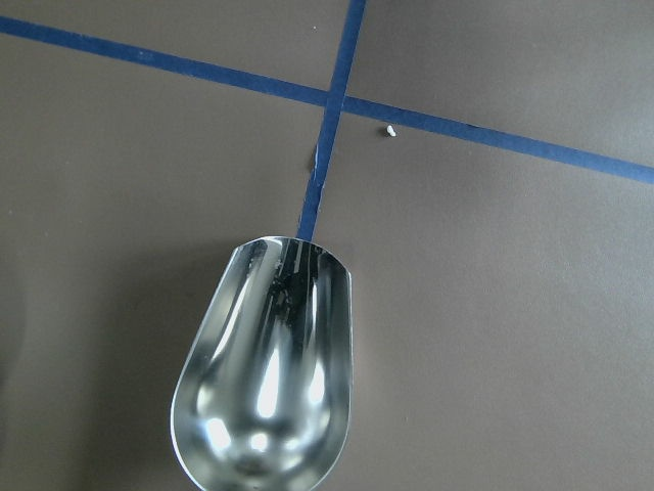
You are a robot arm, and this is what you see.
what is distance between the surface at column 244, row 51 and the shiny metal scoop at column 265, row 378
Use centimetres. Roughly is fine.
My estimate is 20cm.

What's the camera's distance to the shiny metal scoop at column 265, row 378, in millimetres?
Depth: 274mm.

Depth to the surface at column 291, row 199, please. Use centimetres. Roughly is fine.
Its depth is about 30cm.

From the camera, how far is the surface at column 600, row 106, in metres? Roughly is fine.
It's roughly 0.30m from the lens.

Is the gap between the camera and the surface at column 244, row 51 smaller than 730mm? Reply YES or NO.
YES

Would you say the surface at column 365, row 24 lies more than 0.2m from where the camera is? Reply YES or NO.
YES

